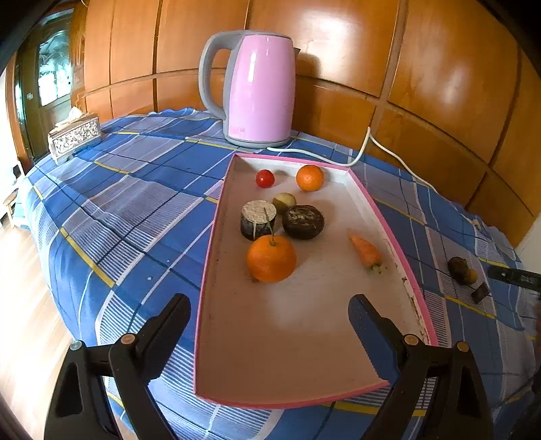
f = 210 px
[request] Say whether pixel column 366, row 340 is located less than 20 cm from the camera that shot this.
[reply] Yes
